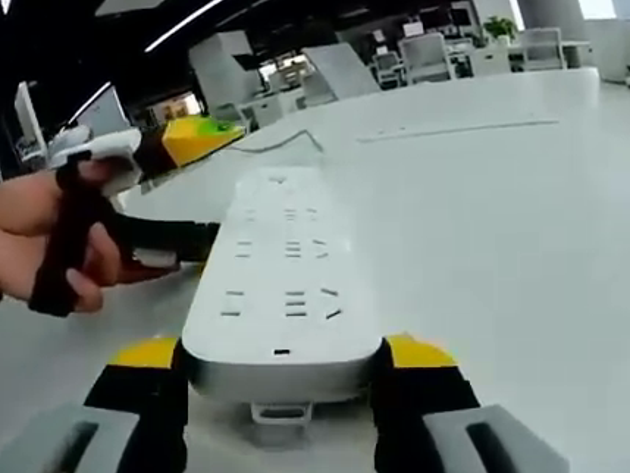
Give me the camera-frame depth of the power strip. 5.2 in
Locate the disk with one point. not in this picture
